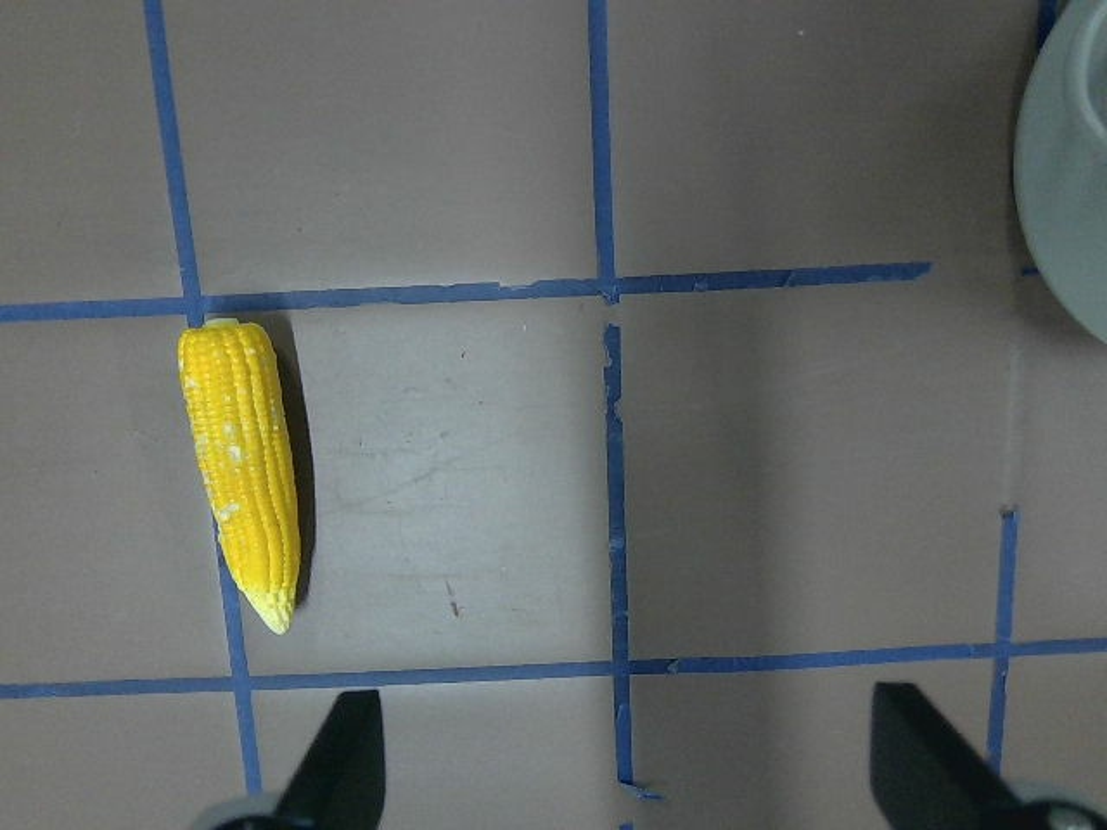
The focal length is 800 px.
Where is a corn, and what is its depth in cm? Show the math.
Location: (225, 358)
Edges: (219, 321), (271, 628)
Size in pixels = √((271 − 219)² + (628 − 321)²) = 311 px
Physical size ≈ 18.0 cm
Depth = focal length × physical size / size in pixels = 800 × 18.0 / 311 = 46.3 cm
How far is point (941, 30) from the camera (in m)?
0.434
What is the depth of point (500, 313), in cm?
46.5
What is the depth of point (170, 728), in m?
0.518
